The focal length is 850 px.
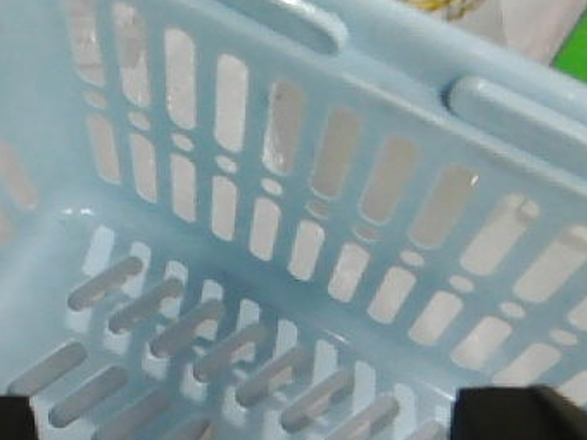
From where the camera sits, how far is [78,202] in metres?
0.386

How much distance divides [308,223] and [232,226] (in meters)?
0.042

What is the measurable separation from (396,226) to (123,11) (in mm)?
115

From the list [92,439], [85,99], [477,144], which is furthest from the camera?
[92,439]

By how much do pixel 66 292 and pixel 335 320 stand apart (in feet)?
0.398

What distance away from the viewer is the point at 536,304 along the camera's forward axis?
0.960ft

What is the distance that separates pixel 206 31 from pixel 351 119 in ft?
0.165

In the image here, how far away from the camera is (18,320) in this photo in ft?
1.212

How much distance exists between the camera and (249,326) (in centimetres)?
37.8

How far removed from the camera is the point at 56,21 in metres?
0.280

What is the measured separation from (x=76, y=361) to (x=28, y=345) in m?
0.023

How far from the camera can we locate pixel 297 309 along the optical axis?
37.9 centimetres

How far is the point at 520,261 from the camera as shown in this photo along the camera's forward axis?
0.900 ft

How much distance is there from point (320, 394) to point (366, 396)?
2.0 centimetres

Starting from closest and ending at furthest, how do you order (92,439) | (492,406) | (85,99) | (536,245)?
(492,406) < (536,245) < (85,99) < (92,439)

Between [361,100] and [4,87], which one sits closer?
[361,100]

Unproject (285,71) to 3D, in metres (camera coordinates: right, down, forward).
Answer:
(-0.002, -0.043, 0.250)

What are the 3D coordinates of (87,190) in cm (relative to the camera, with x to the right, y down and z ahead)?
(-9.4, -1.3, 38.3)

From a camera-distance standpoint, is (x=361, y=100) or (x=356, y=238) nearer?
(x=361, y=100)

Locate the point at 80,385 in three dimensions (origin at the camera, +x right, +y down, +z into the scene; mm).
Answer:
(-92, 72, 361)

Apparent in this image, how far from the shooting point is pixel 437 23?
22.7 cm

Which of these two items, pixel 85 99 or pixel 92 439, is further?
pixel 92 439

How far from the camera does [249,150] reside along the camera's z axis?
298 mm
